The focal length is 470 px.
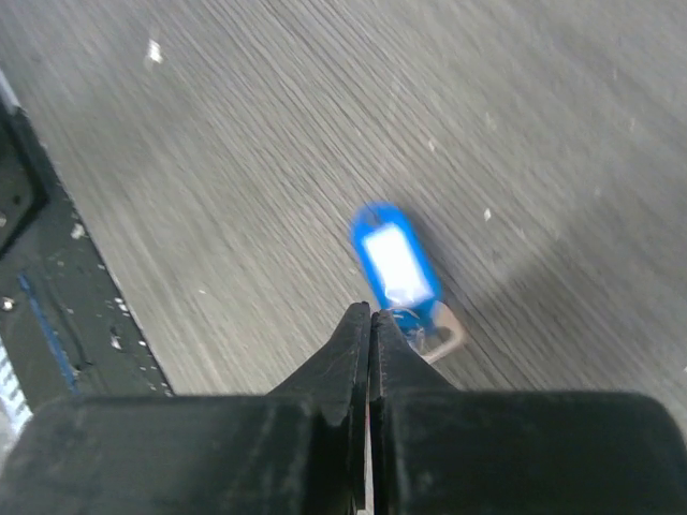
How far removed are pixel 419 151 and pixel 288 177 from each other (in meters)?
0.06

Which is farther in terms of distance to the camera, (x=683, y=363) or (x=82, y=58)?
(x=82, y=58)

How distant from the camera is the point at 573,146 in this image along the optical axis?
14.9cm

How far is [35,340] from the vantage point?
11.43 inches

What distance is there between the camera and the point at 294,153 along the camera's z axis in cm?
20.5

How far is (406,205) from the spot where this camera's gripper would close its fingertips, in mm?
52

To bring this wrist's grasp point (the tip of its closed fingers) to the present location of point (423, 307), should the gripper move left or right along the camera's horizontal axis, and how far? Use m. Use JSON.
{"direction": "right", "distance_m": 0.019}

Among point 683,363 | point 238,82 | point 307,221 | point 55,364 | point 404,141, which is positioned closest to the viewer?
point 683,363

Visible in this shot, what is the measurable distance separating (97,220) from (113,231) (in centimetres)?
1.5

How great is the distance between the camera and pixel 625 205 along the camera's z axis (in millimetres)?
141

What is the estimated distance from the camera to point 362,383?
0.283ft

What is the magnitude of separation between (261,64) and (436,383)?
0.18 m

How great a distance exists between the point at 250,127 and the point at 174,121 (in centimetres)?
5.0

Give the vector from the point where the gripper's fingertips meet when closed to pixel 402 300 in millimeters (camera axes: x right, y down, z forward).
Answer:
(12, -5, 13)

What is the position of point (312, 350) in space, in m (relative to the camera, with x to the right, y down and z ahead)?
(-0.013, 0.039, 0.198)

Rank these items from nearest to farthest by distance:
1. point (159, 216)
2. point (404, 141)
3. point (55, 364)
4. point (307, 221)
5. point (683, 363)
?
point (683, 363) < point (404, 141) < point (307, 221) < point (159, 216) < point (55, 364)

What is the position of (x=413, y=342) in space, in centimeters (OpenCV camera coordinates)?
(2.6, 3.1, 16.5)

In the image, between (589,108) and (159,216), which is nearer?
(589,108)

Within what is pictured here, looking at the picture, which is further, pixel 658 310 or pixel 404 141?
pixel 404 141

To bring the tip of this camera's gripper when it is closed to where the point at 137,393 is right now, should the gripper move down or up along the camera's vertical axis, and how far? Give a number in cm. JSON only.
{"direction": "down", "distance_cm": 5.1}

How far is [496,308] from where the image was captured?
16.1cm

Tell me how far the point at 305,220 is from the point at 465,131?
0.249 feet

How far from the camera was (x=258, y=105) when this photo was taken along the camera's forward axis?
8.51 inches

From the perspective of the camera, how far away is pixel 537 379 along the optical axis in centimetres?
15.3

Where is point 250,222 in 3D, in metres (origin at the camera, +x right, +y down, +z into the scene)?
(-0.042, -0.016, 0.216)

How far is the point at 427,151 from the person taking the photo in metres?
0.17
